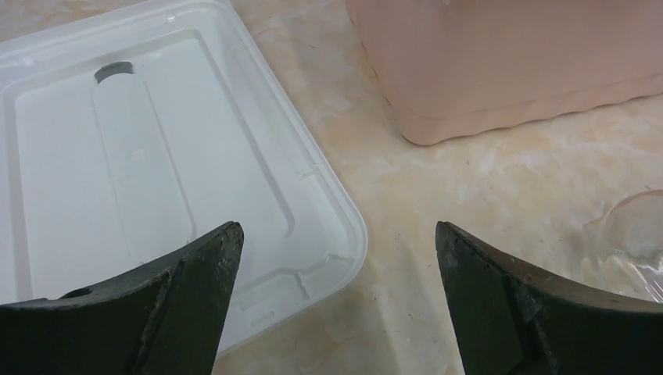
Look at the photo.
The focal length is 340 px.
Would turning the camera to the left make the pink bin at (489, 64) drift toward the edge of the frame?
yes
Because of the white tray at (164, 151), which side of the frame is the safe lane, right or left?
right
